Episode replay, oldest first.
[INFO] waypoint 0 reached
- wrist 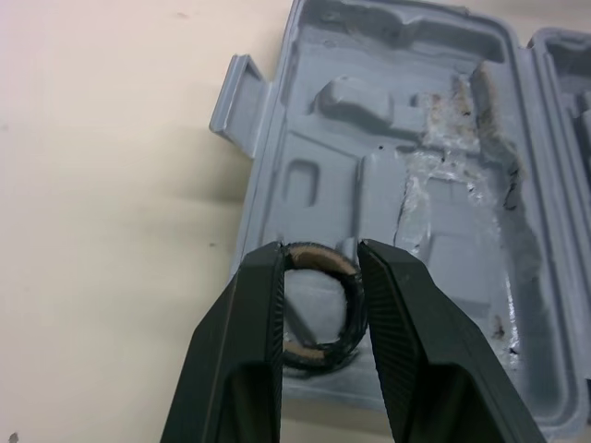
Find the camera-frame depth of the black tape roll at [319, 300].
Roughly 12.9 centimeters from the viewpoint.
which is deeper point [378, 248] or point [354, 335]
Point [354, 335].
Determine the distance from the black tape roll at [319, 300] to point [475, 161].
Roughly 10.1 centimeters.
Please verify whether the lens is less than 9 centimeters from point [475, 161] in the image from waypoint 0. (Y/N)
N.
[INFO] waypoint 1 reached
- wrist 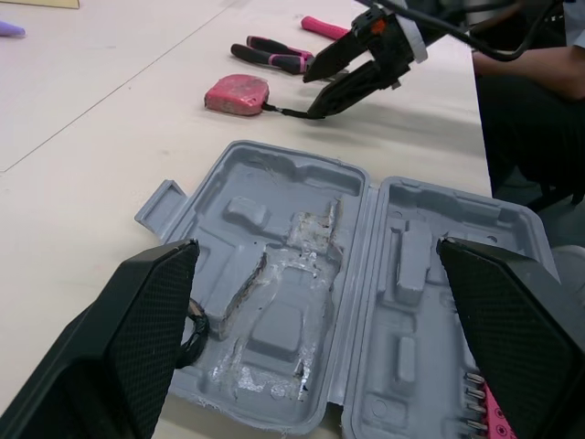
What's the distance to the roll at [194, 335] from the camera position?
Somewhere near 19.1 centimeters.
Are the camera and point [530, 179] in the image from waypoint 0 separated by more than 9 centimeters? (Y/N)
Y.
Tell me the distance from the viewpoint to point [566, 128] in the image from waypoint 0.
16.7 centimeters, roughly.
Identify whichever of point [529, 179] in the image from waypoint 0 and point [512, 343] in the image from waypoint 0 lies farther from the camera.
Looks like point [529, 179] in the image from waypoint 0.
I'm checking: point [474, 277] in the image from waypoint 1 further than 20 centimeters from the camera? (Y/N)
N.
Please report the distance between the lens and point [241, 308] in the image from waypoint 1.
Its depth is about 21.0 centimeters.
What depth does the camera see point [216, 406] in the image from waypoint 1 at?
Point [216, 406] in the image from waypoint 1 sits about 16.4 centimeters away.
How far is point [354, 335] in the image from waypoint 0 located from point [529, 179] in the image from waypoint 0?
Roughly 10.7 centimeters in a straight line.
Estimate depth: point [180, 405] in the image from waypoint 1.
That's 17.8 centimeters.
